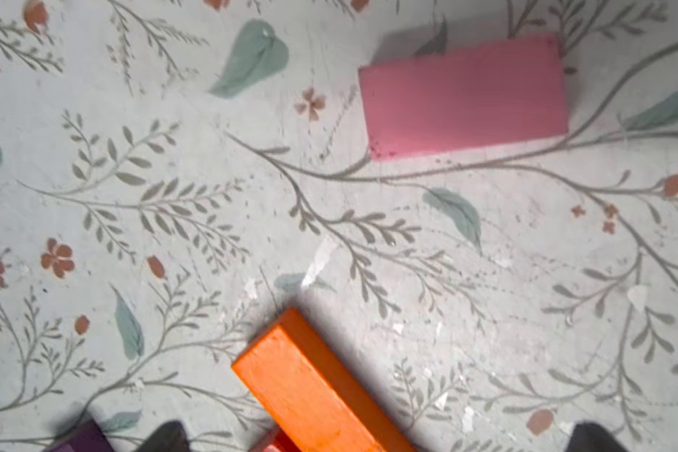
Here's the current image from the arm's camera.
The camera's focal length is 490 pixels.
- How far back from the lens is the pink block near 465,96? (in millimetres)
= 147
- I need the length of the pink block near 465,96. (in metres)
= 0.060
